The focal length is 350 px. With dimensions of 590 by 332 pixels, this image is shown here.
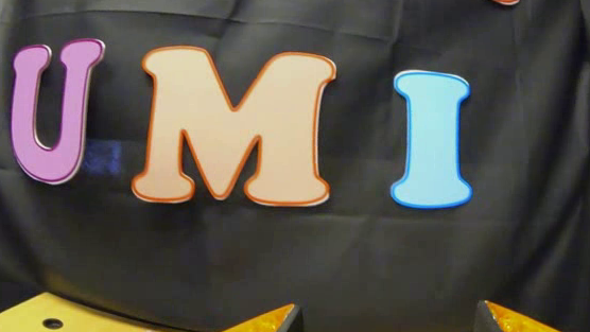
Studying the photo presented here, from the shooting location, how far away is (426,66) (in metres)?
0.726

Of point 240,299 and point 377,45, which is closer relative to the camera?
point 240,299

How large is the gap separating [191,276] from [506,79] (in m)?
0.915

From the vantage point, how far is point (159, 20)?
2.107 feet

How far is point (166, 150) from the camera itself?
63.3 centimetres

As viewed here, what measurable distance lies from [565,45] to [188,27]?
104.3 centimetres

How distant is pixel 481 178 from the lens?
2.233ft

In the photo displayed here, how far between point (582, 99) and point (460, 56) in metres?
0.422

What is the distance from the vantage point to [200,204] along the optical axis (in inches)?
25.27

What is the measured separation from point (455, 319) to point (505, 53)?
78.7 cm

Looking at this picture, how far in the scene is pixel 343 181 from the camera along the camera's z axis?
66.6 cm

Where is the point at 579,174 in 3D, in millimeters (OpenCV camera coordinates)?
(747, 29, 676)

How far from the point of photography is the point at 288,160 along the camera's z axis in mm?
660

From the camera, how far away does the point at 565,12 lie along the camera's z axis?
0.763 meters

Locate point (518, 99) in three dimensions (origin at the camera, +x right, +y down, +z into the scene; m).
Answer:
(0.560, -0.201, 0.721)

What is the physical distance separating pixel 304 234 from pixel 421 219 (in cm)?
24.2

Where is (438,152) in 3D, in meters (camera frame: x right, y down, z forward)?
(0.307, -0.034, 0.686)

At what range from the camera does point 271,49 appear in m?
0.689

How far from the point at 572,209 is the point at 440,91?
516 millimetres

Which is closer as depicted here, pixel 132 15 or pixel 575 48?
pixel 132 15

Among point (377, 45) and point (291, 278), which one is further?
point (377, 45)
